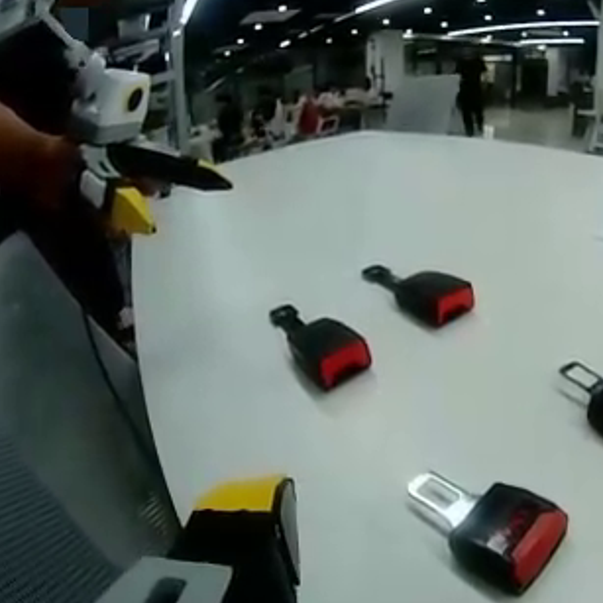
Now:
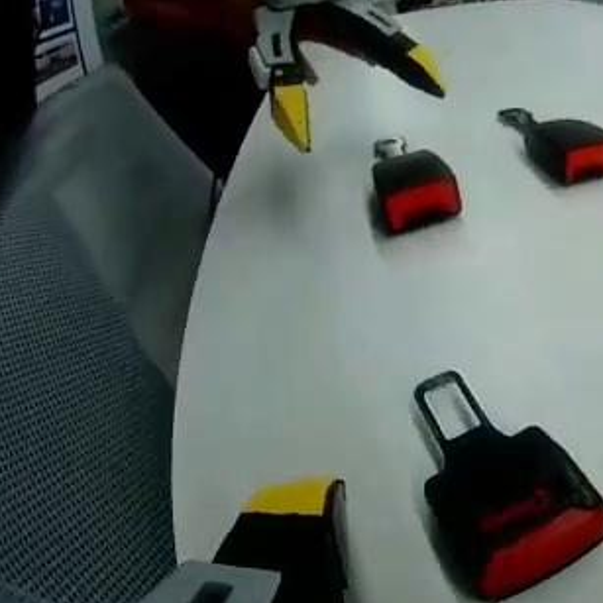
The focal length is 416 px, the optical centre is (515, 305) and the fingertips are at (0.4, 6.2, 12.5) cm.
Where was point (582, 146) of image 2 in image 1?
[445, 294]
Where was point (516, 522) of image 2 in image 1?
[514, 532]
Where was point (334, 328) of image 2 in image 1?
[315, 467]
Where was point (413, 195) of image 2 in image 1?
[337, 358]
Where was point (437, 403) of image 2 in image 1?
[423, 493]
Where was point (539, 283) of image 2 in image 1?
[447, 402]
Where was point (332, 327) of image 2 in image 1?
[312, 465]
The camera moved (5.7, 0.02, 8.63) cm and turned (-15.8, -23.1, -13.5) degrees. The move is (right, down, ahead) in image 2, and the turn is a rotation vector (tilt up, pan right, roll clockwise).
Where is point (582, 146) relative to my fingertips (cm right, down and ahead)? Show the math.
In image 1: (445, 294)
Lens distortion: too large to triangulate
Depth ≈ 28.0 cm
Right of the camera ≈ 4.8 cm
Down from the camera ≈ -11.4 cm
From the fingertips = (right, down, depth) - fingertips = (4.8, -11.4, 28.0) - (0.4, 6.2, 12.5) = (4.4, -17.6, 15.5) cm
Between the fingers? no
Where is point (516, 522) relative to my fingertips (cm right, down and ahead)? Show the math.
In image 1: (514, 532)
Lens distortion: too large to triangulate
Depth ≈ 11.3 cm
Right of the camera ≈ 0.0 cm
Down from the camera ≈ 6.5 cm
From the fingertips = (right, down, depth) - fingertips = (0.0, 6.5, 11.3) - (0.4, 6.2, 12.5) = (-0.4, 0.3, -1.2) cm
Between the fingers? yes
